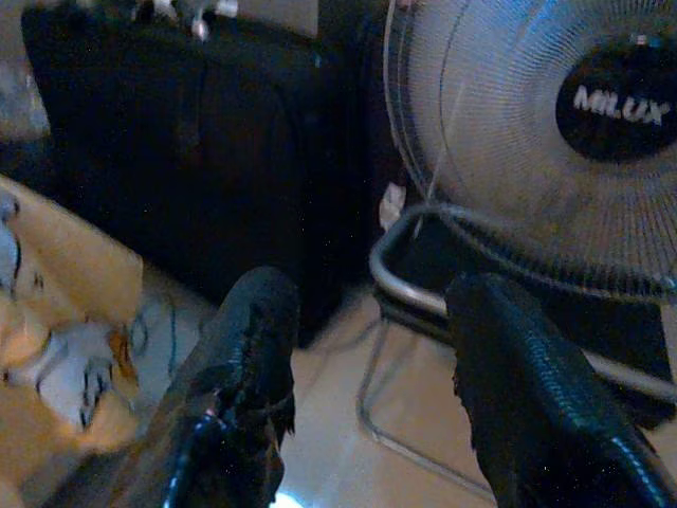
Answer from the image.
Distance of point 404,66 from the lens? Roughly is fine. Tell me briefly.
The estimated depth of point 404,66 from the camera is 47 centimeters.

Distance of point 469,90 from the lens? Roughly is fine. Tell me briefly.
The estimated depth of point 469,90 from the camera is 44 centimeters.

Distance of point 299,107 from the lens? Roughly is fine. Tell me briefly.
The estimated depth of point 299,107 from the camera is 62 centimeters.

Distance of point 647,373 from the lens? Roughly is fine. Tell me briefly.
The estimated depth of point 647,373 from the camera is 43 centimeters.

Distance of point 309,126 from the lens? Roughly is fine. Tell me briefly.
The estimated depth of point 309,126 from the camera is 65 centimeters.

Distance of point 505,224 from the lens? Roughly is fine. Tell me briefly.
The estimated depth of point 505,224 from the camera is 51 centimeters.

